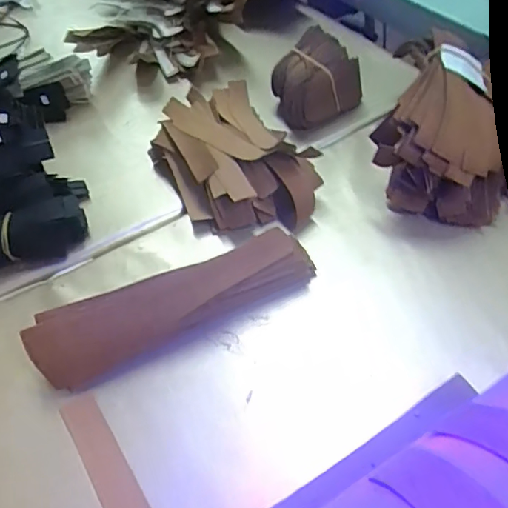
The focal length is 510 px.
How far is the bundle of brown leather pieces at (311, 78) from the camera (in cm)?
44.5
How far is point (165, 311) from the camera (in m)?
0.30
